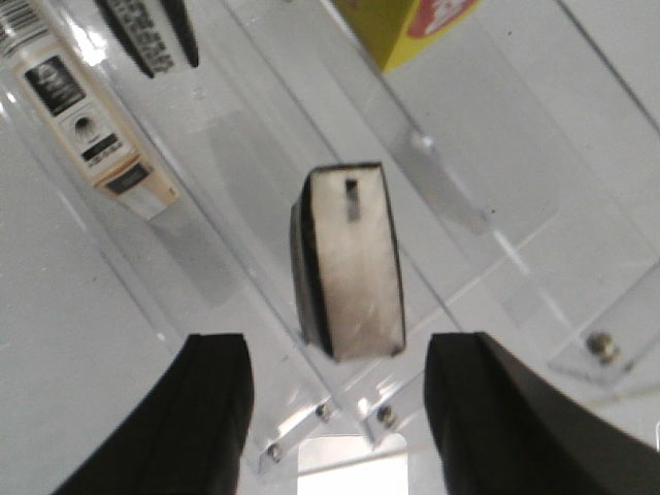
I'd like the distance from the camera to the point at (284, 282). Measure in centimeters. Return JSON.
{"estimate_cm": 29.3}

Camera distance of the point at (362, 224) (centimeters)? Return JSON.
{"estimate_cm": 14.5}

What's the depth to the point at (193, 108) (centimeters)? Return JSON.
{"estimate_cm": 29.7}

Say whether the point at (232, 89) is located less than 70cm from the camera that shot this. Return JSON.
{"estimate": true}

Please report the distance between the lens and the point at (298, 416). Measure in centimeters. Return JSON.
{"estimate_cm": 28.4}

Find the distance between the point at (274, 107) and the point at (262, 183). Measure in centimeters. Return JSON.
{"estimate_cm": 4.7}

